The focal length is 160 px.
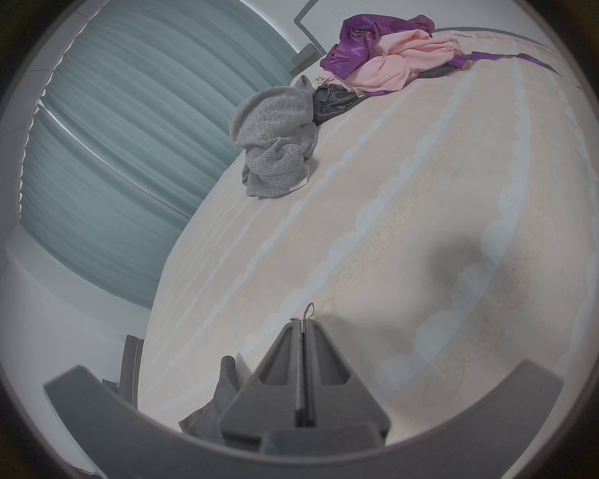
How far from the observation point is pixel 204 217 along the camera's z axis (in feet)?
1.961

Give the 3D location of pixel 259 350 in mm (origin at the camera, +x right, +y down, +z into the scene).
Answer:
(-32, 89, 113)

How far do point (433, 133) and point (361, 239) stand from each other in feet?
0.392

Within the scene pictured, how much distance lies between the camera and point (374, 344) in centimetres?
7.0

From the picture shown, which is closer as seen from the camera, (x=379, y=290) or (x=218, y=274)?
(x=379, y=290)

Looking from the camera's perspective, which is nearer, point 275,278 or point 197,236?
point 275,278

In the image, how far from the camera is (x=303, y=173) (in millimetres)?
185

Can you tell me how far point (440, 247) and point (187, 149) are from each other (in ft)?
4.964

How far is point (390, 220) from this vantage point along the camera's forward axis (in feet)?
0.319

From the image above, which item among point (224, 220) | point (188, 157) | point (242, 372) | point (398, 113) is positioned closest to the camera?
point (242, 372)

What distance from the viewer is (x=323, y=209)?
0.145m

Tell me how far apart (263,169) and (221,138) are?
1.279 m

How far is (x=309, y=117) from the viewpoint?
23.8 centimetres

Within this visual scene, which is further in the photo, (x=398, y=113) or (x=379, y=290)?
(x=398, y=113)

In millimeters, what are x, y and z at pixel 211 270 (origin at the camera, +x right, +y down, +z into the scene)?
(-154, 54, 258)

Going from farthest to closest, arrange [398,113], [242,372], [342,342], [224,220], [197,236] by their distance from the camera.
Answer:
[197,236] > [224,220] > [398,113] > [242,372] > [342,342]

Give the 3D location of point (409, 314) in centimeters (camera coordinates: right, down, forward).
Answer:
(5.5, 3.7, 6.6)

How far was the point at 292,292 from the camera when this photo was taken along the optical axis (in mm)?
122

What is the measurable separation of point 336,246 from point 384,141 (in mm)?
119

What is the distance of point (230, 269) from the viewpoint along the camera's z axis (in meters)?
0.210

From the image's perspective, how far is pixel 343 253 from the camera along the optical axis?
0.109 meters

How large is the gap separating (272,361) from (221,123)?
146.6cm

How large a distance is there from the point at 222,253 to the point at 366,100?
0.360m
